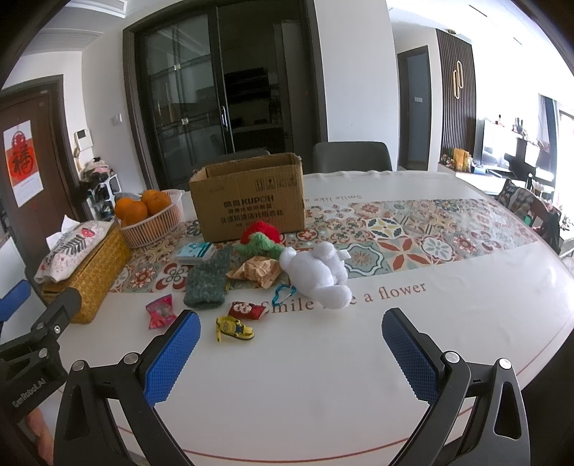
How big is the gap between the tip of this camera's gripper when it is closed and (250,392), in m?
0.17

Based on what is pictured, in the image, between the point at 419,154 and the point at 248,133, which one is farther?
the point at 419,154

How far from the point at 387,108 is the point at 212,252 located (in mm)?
1671

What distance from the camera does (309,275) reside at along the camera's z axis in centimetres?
31.4

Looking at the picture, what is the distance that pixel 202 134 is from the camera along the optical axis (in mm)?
1518

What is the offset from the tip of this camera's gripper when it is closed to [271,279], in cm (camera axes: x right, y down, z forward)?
(-3.3, 1.6, 23.0)

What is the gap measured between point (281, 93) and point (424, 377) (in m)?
1.92

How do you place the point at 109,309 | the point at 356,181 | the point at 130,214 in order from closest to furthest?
the point at 109,309 < the point at 130,214 < the point at 356,181

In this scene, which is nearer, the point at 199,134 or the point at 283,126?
the point at 199,134

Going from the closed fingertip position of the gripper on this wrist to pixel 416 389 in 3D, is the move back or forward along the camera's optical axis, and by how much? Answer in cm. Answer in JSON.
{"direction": "back", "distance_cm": 6.4}

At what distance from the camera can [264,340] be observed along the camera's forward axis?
0.28 m

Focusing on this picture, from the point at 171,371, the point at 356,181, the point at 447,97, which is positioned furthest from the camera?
the point at 447,97

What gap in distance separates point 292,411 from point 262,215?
0.36 m

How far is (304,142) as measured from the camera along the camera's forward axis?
1.71 m

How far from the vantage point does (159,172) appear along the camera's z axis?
1.64 meters

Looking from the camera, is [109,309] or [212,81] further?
[212,81]

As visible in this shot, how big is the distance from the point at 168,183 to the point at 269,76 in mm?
1272

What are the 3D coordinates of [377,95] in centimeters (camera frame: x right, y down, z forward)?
(65.6, -114.1, 128.4)

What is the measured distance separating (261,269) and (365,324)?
0.602 ft

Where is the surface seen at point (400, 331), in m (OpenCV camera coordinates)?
(0.050, 0.038, 0.086)

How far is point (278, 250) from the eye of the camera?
39.4 cm

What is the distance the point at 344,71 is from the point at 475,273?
1572 millimetres

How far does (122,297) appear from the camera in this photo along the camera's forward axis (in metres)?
0.36

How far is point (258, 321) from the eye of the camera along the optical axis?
1.008ft

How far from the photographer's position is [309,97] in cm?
148.0

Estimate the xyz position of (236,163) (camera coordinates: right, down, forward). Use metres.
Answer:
(-0.138, -0.211, 0.523)

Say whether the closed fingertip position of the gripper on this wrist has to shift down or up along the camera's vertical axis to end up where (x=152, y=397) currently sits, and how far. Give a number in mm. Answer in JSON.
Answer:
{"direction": "down", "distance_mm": 19}
